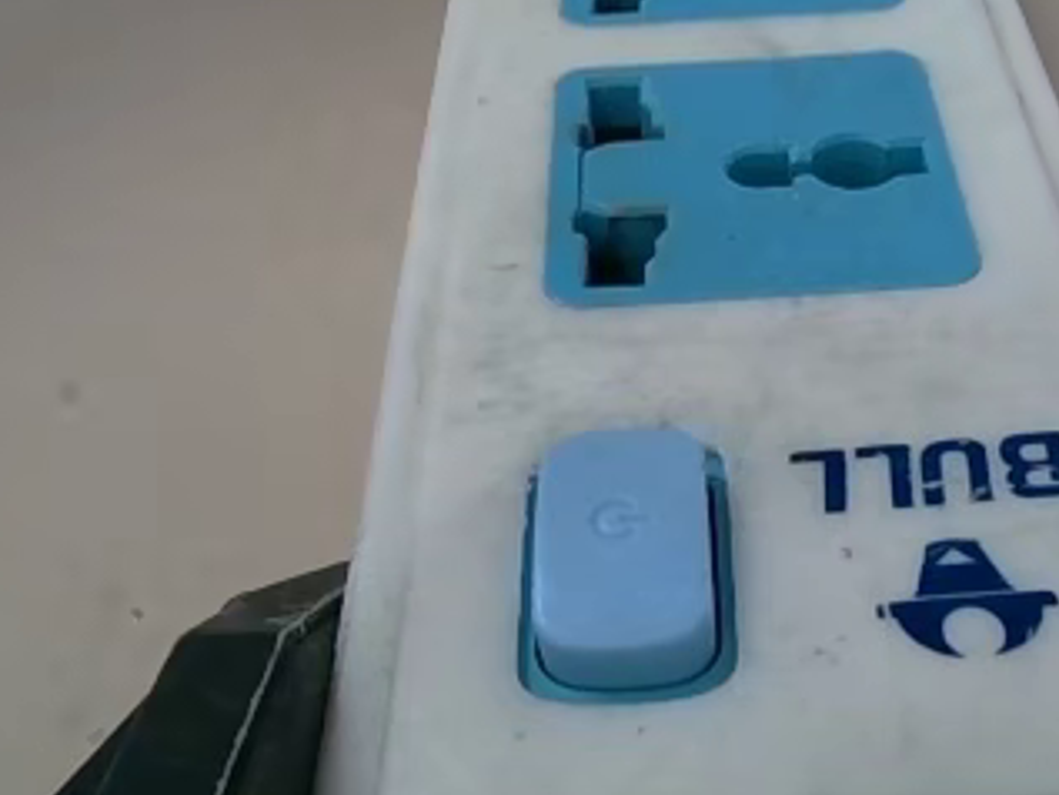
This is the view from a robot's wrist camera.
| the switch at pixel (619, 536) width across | 10 mm. |
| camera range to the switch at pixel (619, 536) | 77 mm. |
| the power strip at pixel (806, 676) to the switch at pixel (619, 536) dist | 13 mm. |
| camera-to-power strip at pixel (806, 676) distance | 73 mm. |
